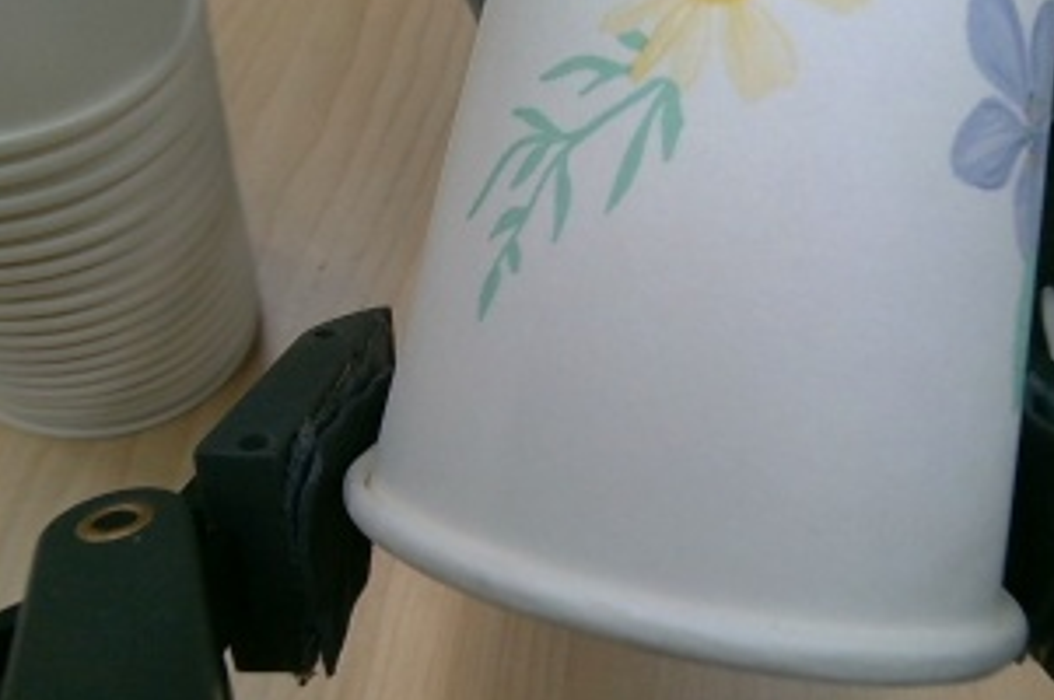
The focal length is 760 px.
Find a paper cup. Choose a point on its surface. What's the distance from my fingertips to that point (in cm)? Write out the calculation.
Where the fingertips would meet: pixel (635, 400), depth ≈ 11.4 cm
Paper cup: pixel (691, 463), depth ≈ 6.0 cm
Forward = object depth − fingertip depth = 6.0 − 11.4 = -5.4 cm
Right of the fingertips ≈ 0.0 cm
Down from the fingertips ≈ 0.1 cm
Total distance = √(forward² + right² + down²) = √((-5.4)² + 0.0² + 0.1²) = 5.4 cm
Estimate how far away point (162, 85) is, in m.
0.122
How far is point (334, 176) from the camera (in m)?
0.234
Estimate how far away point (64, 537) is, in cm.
6.5
